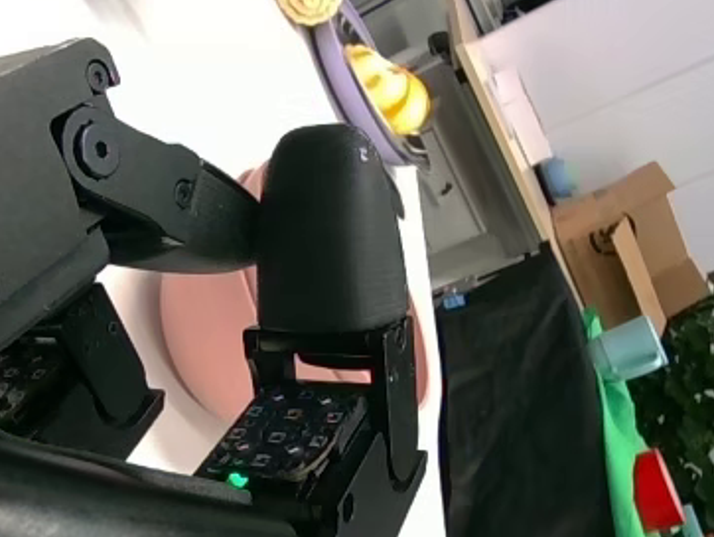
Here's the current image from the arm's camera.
Distance (the surface at (85, 504), the surface at (713, 411)): 3.63 metres
distance the surface at (620, 184) to the surface at (707, 143): 0.29 metres
the surface at (707, 143) depth estimate: 2.14 metres
farther from viewpoint the surface at (689, 474) vs the surface at (117, 360): the surface at (689, 474)
nearer the camera, the surface at (85, 504) or the surface at (713, 411): the surface at (85, 504)
